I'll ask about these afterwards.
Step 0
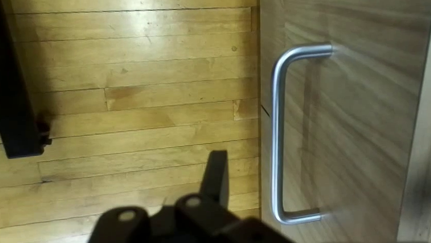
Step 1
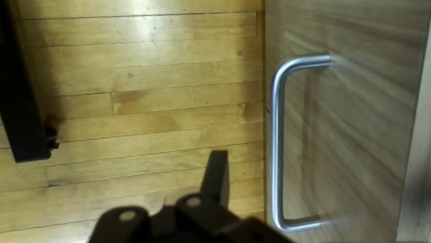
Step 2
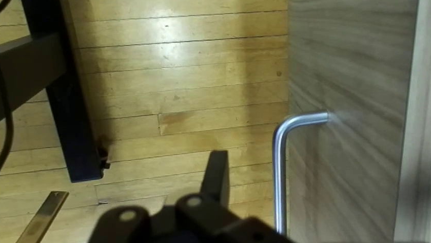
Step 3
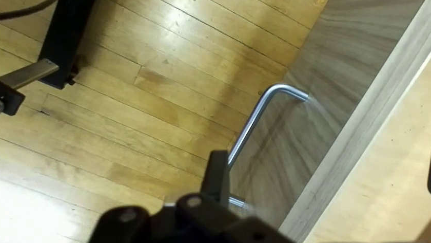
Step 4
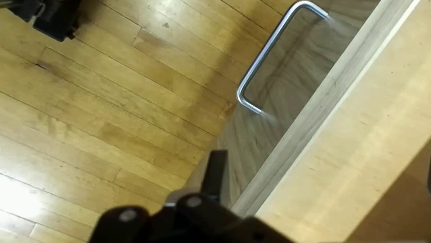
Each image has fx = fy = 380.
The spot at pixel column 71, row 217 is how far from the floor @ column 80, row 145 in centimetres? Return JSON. {"value_cm": 26.2}
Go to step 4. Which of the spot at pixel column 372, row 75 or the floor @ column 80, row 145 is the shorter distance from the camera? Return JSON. {"value": "spot at pixel column 372, row 75"}
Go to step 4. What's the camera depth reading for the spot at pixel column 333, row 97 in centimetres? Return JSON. {"value_cm": 24.9}
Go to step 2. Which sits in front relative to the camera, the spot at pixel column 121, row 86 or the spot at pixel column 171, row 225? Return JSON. {"value": "spot at pixel column 171, row 225"}
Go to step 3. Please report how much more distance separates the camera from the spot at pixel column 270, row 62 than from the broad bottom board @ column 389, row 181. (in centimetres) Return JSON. {"value_cm": 67.0}
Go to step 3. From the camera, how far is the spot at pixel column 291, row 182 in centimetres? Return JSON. {"value_cm": 23.5}
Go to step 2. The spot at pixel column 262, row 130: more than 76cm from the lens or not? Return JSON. {"value": true}
